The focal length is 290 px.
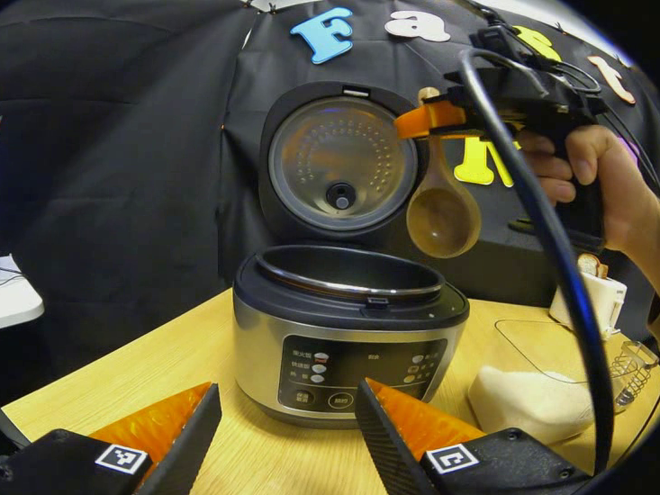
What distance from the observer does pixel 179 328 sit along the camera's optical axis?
1.134ft

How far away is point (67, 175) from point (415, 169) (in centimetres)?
79.4

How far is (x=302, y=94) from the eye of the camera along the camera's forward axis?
28.5 centimetres

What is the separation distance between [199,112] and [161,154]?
0.684 ft

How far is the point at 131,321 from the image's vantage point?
67.0 centimetres

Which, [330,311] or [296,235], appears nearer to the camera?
[330,311]

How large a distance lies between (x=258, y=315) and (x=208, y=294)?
30.47 inches

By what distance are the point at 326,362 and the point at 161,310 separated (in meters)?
0.776

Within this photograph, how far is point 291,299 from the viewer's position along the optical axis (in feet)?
0.616

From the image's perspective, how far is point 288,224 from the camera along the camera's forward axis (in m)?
0.360

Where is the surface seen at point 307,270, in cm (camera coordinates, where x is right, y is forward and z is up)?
(-2.6, 33.3, -3.1)

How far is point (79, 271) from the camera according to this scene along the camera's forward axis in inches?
21.29

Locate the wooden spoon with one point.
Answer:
(442, 212)

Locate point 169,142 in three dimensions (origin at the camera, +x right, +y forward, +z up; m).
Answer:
(-0.456, 0.693, 0.365)

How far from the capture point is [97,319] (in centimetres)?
58.6

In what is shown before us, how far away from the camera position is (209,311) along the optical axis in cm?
42.3

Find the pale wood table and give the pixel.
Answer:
(269, 491)

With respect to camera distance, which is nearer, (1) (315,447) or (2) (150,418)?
(2) (150,418)

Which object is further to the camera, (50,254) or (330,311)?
(50,254)

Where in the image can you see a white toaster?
[592, 298]

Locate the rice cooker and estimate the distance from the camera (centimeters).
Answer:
(350, 329), 16.6 centimeters
